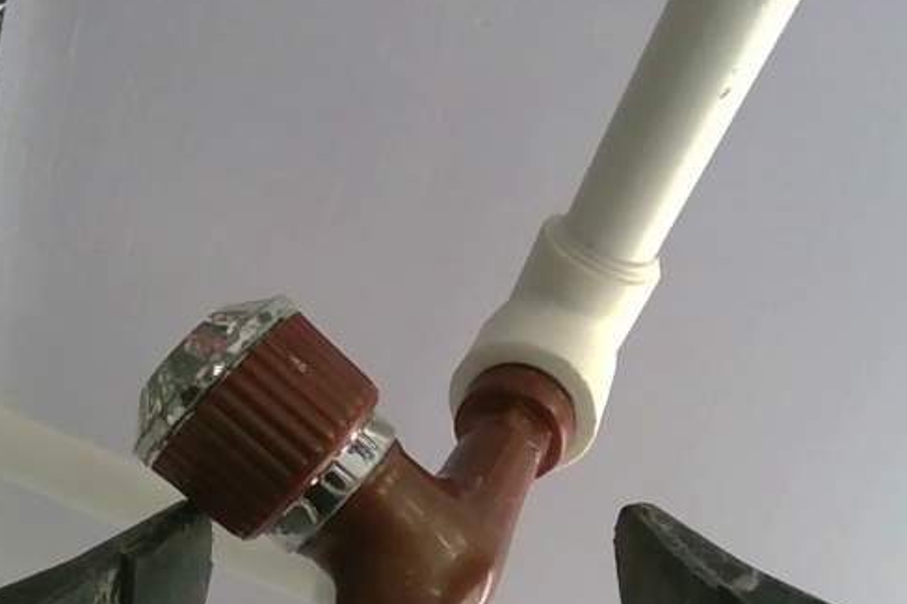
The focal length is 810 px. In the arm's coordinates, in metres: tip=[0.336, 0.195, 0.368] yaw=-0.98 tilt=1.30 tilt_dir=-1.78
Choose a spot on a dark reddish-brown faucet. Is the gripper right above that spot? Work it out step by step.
Dark reddish-brown faucet: at (266, 437)
Spot straight below the gripper: (408, 508)
Gap right in the picture ~ 0.005 m (measured in the arm's xy plane; from this camera angle, the point appears left of the landing spot)
Gap up in the picture ~ 0.018 m
Picture right, in the arm's axes = (cos(yaw), sin(yaw)) = (cos(-0.98), sin(-0.98)) = (0.557, -0.830)
Picture up, in the arm's axes = (-sin(yaw), cos(yaw)) = (0.830, 0.557)
Move = gap right * picture right + gap up * picture up = 0.005 * (0.557, -0.830) + 0.018 * (0.830, 0.557) = (0.018, 0.006) m
New position = tip + move = (0.336, 0.195) + (0.018, 0.006) = (0.354, 0.201) m
Distance to move = sqrt(0.018**2 + 0.006**2) = 0.019 m
Lined up (within 0.02 m)? 0.019 < 0.02, so yes
